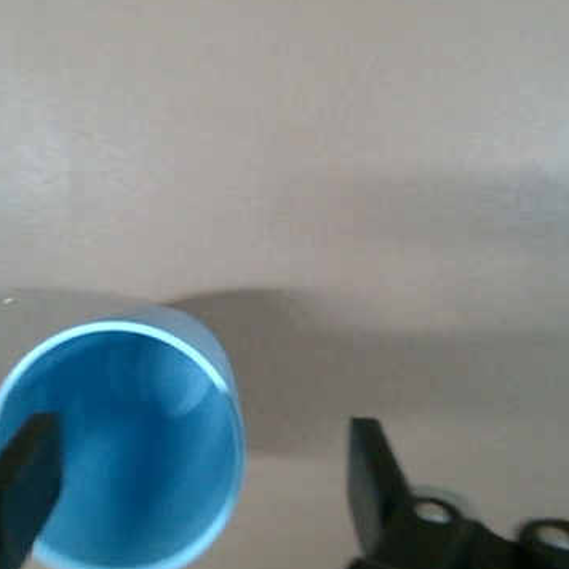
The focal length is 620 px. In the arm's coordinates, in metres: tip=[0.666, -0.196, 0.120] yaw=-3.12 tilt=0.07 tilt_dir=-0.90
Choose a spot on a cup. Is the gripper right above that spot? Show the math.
Cup: pixel (119, 453)
Spot straight below the gripper: (233, 354)
Offset right in the image ~ -0.046 m
Offset up in the image ~ -0.033 m
Image right, in the arm's axes = (cos(yaw), sin(yaw)) = (cos(-3.12), sin(-3.12)) = (-1.000, -0.022)
Image up, in the arm's axes = (-sin(yaw), cos(yaw)) = (0.022, -1.000)
Move = offset right * image right + offset up * image up = -0.046 * (-1.000, -0.022) + (-0.033) * (0.022, -1.000) = (0.045, 0.034) m
New position = tip + move = (0.666, -0.196) + (0.045, 0.034) = (0.711, -0.162) m
Distance to move = sqrt(0.045**2 + 0.034**2) = 0.056 m
Lined up (within 0.02 m)? 0.056 >= 0.02, so no
